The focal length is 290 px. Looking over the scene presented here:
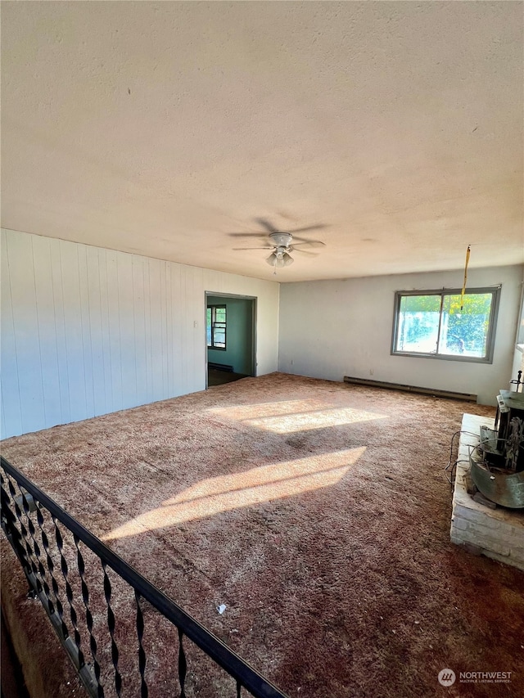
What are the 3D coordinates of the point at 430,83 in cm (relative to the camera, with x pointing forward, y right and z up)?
(112, 65, 103)

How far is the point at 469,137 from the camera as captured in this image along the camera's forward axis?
4.77 ft

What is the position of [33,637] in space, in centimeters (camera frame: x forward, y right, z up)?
(137, -109, -137)

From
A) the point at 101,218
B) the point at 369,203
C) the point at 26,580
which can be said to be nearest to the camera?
the point at 26,580

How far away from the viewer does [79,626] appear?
4.63ft

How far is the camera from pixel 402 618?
56.9 inches

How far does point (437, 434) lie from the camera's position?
375cm

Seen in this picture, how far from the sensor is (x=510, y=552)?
178 cm

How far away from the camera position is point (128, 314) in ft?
14.8

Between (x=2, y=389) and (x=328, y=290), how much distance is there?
19.6 ft

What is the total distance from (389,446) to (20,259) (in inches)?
192

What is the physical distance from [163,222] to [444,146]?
2368mm

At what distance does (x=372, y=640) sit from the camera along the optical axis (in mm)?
1348

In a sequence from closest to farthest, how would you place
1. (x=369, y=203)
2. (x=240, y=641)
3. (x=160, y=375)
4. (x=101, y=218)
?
(x=240, y=641) < (x=369, y=203) < (x=101, y=218) < (x=160, y=375)

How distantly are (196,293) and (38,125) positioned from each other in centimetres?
412

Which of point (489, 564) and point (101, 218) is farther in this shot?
point (101, 218)

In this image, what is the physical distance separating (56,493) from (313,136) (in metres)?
3.14

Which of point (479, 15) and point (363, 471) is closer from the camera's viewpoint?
point (479, 15)

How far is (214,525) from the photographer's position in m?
2.06

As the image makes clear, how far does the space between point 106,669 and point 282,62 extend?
8.25ft

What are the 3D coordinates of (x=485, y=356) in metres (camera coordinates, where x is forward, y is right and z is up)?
(5.05, 3.92, -0.13)

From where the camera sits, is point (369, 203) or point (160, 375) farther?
point (160, 375)

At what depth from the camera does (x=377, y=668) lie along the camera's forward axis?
1.24 meters
